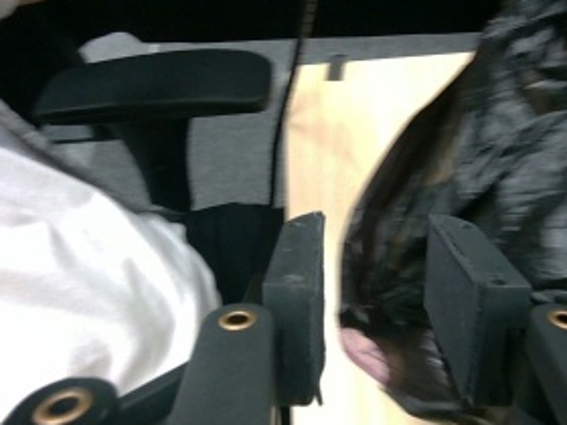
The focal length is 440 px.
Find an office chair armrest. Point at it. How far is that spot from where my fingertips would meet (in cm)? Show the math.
Where the fingertips would meet: at (372, 246), depth ≈ 11.2 cm
Office chair armrest: at (191, 83), depth ≈ 47.0 cm
Forward = object depth - fingertip depth = 47.0 - 11.2 = 35.8 cm
Right of the fingertips ≈ -16.5 cm
Down from the fingertips ≈ -15.2 cm
Distance = √(forward² + right² + down²) = √(35.8² + (-16.5)² + (-15.2)²) = 42.2 cm
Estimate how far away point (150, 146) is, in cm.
54.5
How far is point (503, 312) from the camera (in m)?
0.074
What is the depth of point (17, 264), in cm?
28.5
